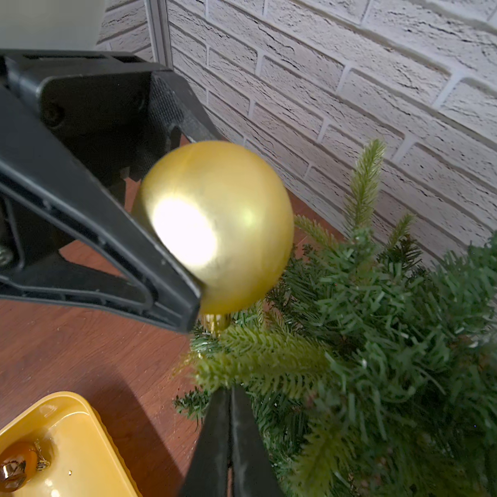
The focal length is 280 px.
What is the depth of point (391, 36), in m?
0.356
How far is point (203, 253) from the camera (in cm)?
8.4
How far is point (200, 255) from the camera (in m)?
0.084
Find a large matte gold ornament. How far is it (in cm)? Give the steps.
Pixel: (212, 202)
Opposite edges: (175, 150), (269, 288)
Size in pixels = sqrt((269 - 175)^2 + (288 - 150)^2) = 167 px
True size ≈ 5.4 cm
Distance = focal length * true size / size in pixels = 280 * 5.4 / 167 = 9.1 cm
